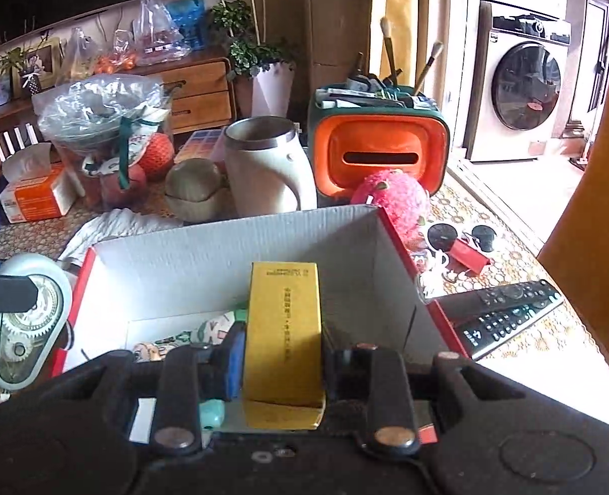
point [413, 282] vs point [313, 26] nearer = Point [413, 282]
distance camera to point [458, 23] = 126 cm
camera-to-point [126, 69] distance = 148 cm
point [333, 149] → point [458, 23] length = 128 cm
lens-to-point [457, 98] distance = 150 cm
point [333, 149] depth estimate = 47 cm
